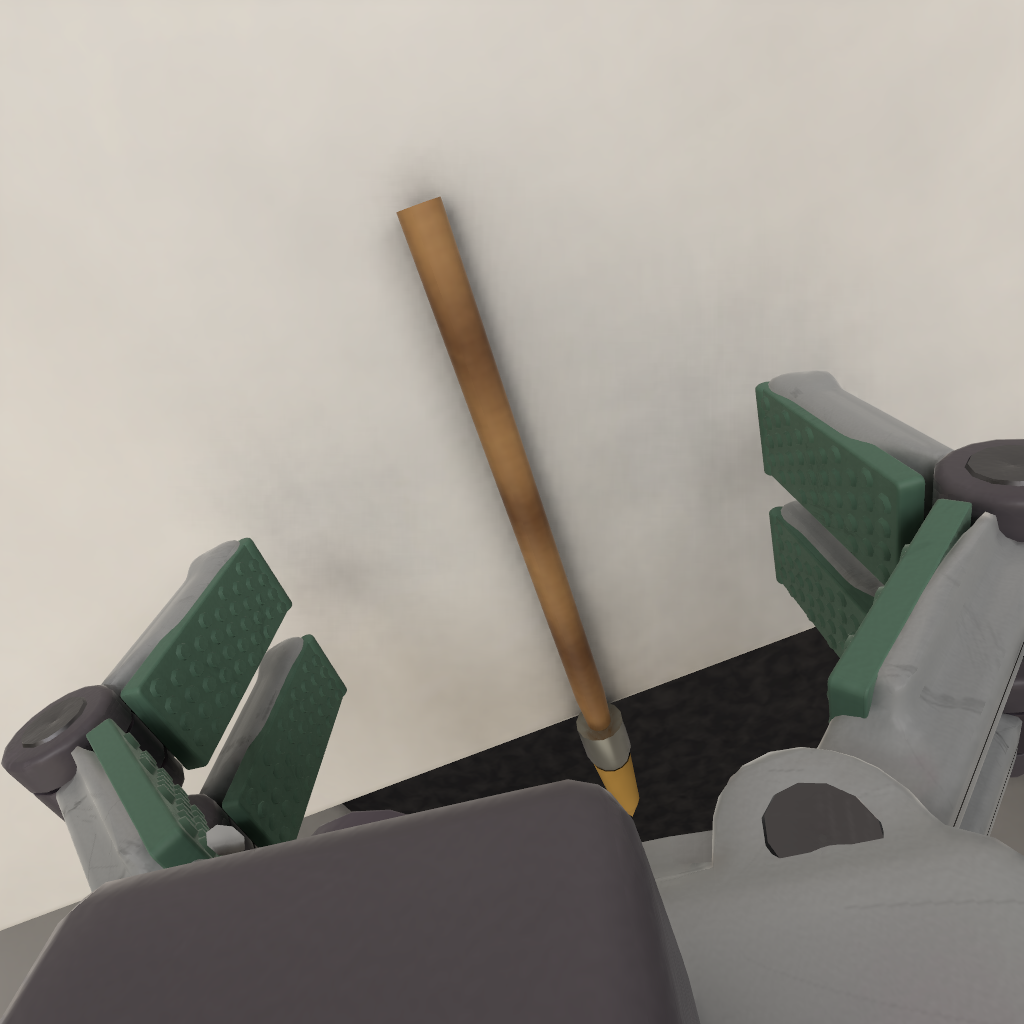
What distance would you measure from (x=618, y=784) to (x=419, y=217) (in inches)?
7.40

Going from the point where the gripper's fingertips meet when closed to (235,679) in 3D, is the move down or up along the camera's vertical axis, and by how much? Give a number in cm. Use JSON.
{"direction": "down", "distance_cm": 2.2}

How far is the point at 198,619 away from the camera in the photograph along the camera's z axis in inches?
4.27

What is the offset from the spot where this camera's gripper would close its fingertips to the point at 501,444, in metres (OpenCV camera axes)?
(-0.005, -0.027, 0.008)

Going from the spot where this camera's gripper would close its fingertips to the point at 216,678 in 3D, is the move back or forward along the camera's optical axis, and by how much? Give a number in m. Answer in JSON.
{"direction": "back", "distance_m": 0.027}

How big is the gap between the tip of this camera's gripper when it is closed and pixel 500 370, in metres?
0.047

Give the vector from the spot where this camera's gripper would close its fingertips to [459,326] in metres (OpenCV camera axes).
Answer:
(-0.014, -0.052, -0.006)

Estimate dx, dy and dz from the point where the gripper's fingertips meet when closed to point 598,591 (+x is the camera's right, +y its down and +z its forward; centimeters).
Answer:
(2.5, 1.4, 4.5)

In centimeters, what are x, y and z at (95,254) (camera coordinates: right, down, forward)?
(-9.4, -5.8, 13.1)

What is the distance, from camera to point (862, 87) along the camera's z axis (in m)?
0.117

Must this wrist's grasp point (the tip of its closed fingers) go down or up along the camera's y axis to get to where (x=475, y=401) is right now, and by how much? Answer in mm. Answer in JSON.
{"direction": "up", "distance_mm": 37}

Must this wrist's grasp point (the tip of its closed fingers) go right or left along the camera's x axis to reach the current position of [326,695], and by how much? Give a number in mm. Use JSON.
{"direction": "left", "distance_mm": 48}

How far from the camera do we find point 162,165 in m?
0.122

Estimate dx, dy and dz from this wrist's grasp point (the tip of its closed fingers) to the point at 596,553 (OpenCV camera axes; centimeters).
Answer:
(2.3, 0.2, 3.8)

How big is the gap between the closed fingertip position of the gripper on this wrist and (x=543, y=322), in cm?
5.6

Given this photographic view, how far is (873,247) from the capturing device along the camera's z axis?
0.132m

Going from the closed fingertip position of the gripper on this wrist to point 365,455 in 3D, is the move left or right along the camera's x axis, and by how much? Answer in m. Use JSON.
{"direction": "left", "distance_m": 0.042}

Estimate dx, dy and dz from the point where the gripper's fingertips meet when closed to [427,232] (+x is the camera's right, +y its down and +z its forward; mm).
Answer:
(-20, -68, -16)
